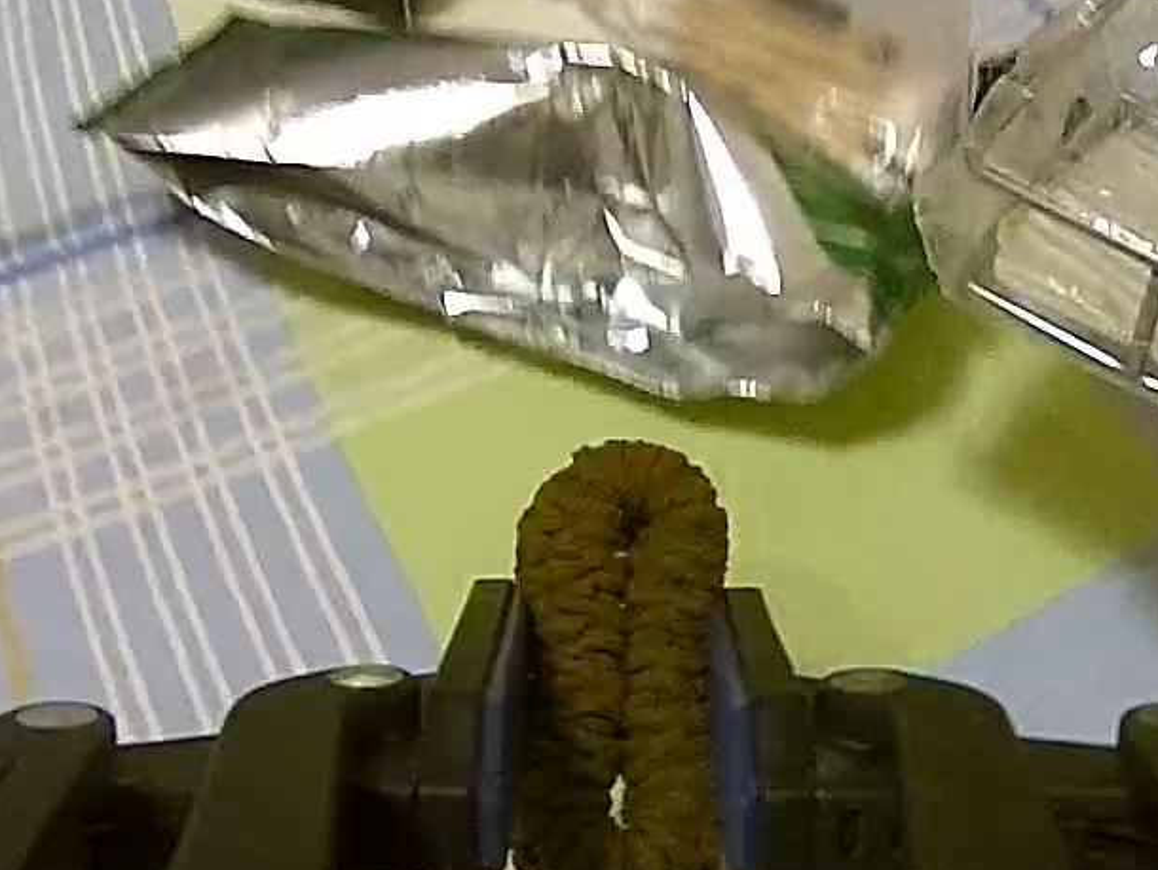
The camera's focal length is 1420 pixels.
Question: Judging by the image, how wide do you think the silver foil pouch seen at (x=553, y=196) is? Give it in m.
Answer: 0.062

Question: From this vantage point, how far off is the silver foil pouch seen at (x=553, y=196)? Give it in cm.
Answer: 28.5

